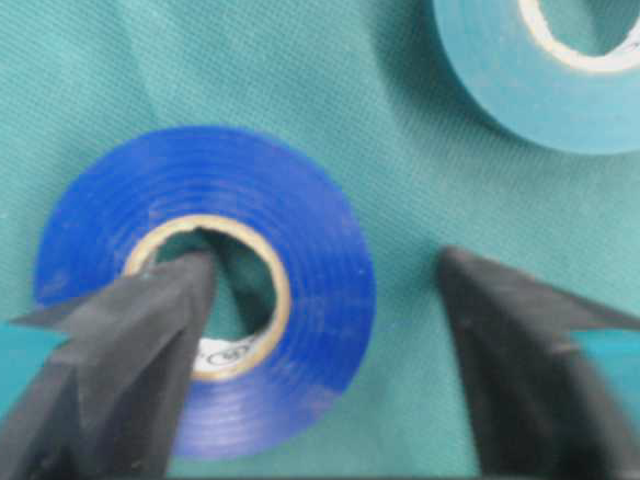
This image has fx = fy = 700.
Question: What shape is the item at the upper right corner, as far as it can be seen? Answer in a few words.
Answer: A round ring

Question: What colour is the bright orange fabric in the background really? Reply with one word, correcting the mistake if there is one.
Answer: Teal

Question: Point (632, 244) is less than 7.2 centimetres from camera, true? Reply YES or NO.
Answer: NO

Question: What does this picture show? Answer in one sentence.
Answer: Two rolls of tape, one deep blue and one lighter blue, lie on a teal cloth with blurry dark gripper fingers in the foreground.

